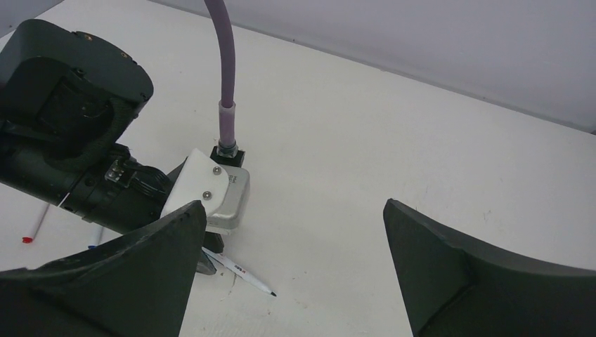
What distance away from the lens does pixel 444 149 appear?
499mm

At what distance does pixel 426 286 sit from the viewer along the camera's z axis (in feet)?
0.34

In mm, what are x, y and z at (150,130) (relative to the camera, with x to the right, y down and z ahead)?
(-232, -63, 474)

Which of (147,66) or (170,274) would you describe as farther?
(147,66)

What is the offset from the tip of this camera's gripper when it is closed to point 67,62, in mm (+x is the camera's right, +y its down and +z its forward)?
(-128, -79, 18)

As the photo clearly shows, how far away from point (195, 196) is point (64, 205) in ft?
0.35

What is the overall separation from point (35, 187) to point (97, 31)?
542 mm

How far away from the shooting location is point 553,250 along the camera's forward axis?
412 mm

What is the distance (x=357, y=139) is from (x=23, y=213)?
47.3 centimetres

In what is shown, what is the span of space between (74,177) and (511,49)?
630mm

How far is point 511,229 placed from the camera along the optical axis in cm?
42.6

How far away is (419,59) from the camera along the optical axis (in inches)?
22.84

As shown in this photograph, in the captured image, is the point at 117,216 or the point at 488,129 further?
the point at 488,129

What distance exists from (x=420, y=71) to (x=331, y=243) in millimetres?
406

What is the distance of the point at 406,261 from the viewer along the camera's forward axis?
0.398 ft

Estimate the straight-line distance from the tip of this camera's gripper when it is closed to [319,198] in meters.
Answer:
0.28

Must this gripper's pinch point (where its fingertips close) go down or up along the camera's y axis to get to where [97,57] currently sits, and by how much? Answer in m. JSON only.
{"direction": "up", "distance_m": 0.089}

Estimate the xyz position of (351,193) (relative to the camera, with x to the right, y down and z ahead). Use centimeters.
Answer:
(7.6, 3.2, 43.9)

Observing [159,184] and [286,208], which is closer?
[159,184]

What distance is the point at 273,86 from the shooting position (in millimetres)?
551

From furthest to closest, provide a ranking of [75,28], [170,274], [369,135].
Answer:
[75,28], [369,135], [170,274]

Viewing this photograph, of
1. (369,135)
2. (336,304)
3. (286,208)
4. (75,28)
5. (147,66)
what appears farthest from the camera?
(75,28)

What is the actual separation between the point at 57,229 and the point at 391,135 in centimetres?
49.3

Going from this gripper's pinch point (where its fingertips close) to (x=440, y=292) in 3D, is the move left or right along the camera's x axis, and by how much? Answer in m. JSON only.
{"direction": "right", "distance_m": 0.045}

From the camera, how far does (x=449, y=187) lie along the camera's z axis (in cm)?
45.8

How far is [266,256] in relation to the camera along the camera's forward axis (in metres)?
0.38

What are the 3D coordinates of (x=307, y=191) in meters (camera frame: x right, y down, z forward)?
(0.013, 0.029, 0.436)
